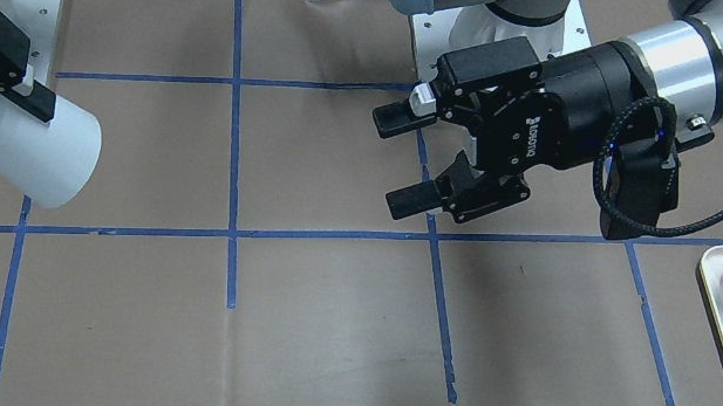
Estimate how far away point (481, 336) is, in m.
0.915
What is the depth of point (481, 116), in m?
0.519
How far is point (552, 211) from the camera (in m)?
1.006
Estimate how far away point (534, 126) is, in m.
0.548
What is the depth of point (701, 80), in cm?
52.0
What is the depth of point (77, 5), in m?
1.151
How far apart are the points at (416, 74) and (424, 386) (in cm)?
45.6
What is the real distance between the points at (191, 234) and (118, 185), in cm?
11.6
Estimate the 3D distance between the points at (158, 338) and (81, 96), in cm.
36.9
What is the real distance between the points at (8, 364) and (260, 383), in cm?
27.0
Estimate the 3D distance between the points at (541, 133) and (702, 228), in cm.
55.5
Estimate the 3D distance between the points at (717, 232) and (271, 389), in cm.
58.1
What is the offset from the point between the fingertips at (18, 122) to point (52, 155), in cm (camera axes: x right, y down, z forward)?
2.7, 2.5, -1.0
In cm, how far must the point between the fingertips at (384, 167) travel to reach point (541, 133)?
10.8
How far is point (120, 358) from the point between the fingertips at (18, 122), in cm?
35.9
